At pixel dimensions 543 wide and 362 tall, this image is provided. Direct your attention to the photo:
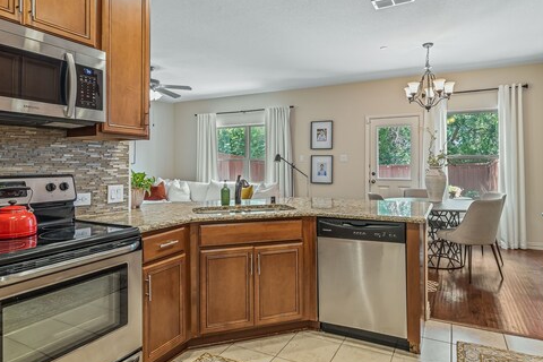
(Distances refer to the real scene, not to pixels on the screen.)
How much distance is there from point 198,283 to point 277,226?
2.03 feet

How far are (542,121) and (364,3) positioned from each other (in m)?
3.37

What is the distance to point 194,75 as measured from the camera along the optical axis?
5607mm

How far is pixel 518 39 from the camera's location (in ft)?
12.6

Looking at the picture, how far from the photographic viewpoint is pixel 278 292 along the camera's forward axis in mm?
2465

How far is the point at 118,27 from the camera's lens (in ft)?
6.79

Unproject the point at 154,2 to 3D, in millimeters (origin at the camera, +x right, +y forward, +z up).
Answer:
(-1038, 3134, 1584)

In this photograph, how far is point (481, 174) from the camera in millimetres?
5216

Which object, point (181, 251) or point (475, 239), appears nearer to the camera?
point (181, 251)

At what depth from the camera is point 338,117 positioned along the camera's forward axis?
612 cm

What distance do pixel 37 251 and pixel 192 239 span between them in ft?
3.20

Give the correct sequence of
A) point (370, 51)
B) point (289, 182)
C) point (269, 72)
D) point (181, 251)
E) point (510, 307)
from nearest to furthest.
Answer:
1. point (181, 251)
2. point (510, 307)
3. point (370, 51)
4. point (269, 72)
5. point (289, 182)

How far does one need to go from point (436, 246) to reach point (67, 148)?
423 centimetres

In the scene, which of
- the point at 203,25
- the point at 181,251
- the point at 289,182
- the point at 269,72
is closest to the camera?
the point at 181,251

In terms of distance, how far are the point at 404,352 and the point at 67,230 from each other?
207 cm

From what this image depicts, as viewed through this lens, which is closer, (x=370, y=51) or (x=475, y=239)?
(x=475, y=239)

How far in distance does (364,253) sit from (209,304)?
1.05m

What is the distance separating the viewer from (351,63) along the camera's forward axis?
4.89 meters

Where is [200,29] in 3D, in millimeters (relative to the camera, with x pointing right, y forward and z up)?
(-751, 3763, 1612)

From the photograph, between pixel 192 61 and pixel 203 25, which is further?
pixel 192 61

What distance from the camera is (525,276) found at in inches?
147

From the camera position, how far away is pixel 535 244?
16.0 ft

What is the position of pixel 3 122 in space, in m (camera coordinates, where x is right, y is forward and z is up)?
(-1.33, 1.81, 0.29)
